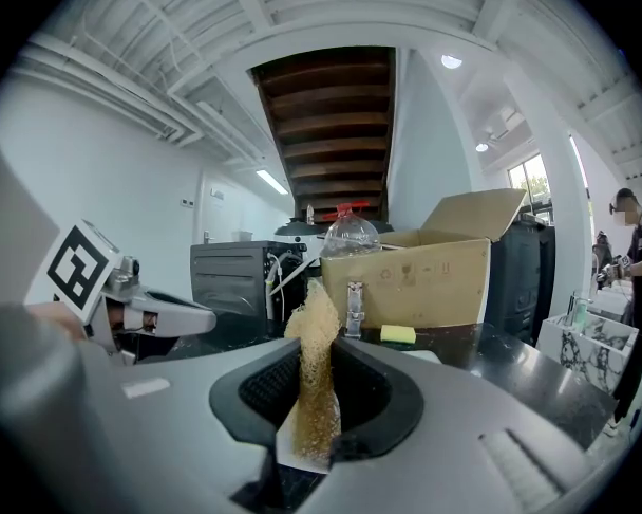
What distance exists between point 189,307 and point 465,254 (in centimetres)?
61.5

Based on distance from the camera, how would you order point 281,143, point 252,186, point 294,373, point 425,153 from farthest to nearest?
point 252,186
point 281,143
point 425,153
point 294,373

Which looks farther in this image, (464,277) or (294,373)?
(464,277)

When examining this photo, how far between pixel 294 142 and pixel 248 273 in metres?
1.661

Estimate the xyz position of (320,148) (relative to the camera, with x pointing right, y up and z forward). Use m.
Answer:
(-0.004, 1.201, 1.574)

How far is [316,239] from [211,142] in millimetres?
2330

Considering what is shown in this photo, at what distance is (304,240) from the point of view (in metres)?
1.418

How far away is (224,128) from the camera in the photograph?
1514 mm

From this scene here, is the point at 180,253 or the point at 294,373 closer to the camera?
the point at 294,373

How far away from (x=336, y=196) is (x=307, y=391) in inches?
90.46

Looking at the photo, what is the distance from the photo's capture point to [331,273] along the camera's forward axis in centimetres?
48.5

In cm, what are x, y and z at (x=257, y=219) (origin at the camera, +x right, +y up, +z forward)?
(-147.5, 87.1, 348.9)

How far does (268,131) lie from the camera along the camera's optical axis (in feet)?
5.424

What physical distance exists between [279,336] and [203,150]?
2.958 m

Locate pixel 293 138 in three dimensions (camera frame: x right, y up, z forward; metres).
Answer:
(-0.306, 1.314, 1.513)

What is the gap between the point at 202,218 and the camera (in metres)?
2.074

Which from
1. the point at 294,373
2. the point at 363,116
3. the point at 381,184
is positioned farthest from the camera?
the point at 381,184

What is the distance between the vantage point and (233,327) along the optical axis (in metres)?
0.461

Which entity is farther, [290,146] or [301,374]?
[290,146]

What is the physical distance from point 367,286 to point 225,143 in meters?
2.733

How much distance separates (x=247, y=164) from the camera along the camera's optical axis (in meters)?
2.467

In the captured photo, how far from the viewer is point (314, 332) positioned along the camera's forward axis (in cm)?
9.5

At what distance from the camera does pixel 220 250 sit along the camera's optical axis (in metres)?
0.718
